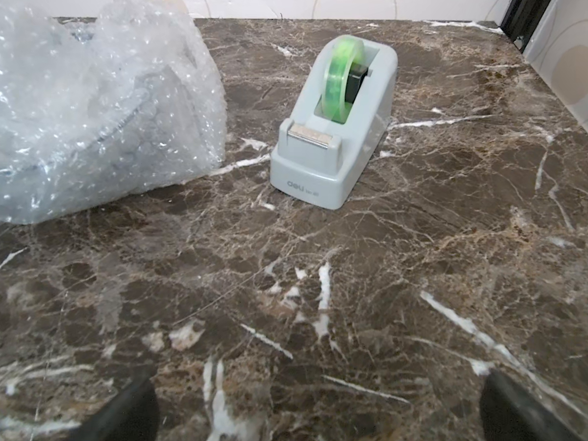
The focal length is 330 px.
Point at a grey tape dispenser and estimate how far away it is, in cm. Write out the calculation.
Position in the image: (334, 124)
Endpoints: (295, 197), (378, 43)
Span in the image = sqrt((378 - 295)**2 + (197 - 43)**2) = 175 px
Actual span ~ 11.9 cm
Depth = focal length * actual span / span in the image = 330 * 11.9 / 175 = 22.4 cm
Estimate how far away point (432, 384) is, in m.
0.157
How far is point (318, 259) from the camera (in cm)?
19.2
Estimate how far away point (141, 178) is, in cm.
18.5
